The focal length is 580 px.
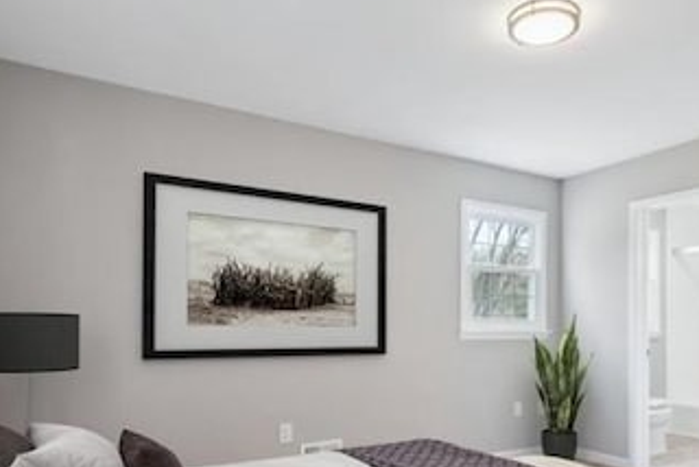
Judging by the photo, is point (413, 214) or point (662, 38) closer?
point (662, 38)

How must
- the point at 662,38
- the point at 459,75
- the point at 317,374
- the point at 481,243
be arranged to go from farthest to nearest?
the point at 481,243
the point at 317,374
the point at 459,75
the point at 662,38

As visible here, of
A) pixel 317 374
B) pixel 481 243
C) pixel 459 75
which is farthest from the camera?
pixel 481 243

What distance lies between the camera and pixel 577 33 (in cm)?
281

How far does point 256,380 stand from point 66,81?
1997 millimetres

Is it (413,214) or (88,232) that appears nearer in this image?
(88,232)

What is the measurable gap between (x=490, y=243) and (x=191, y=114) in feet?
8.22

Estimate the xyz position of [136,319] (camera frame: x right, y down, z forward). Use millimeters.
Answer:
(-1220, 527, 3520)

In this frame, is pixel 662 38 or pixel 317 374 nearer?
pixel 662 38

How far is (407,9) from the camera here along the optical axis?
272cm

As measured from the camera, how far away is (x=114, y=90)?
3.67 metres

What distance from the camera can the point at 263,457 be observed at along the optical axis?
366cm

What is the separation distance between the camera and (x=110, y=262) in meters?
3.51

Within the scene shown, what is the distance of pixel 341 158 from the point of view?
4273 millimetres

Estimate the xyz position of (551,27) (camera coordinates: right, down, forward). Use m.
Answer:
(0.90, -0.88, 2.64)

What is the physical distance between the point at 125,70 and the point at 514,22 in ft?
6.84

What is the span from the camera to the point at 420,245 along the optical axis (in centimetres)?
449

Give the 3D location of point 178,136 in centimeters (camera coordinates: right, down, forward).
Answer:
(-100, -55, 379)

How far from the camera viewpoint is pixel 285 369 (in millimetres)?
3851

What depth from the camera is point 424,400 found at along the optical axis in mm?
4309

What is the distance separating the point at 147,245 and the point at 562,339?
3.50m

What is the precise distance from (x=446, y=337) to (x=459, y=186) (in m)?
1.22

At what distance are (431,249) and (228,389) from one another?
1.86 metres
